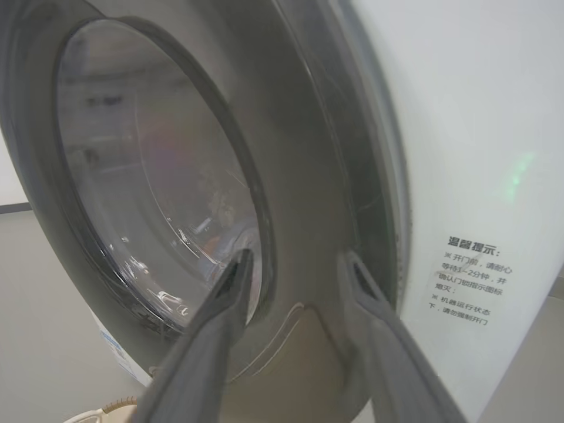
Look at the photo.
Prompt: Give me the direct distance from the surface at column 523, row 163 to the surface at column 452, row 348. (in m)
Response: Looks like 0.104 metres.

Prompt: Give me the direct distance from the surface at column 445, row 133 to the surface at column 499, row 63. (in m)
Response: Approximately 0.029 metres.

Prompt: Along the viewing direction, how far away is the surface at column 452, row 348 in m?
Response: About 0.151 metres from the camera.

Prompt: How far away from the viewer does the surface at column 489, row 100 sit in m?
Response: 0.110 metres or so.

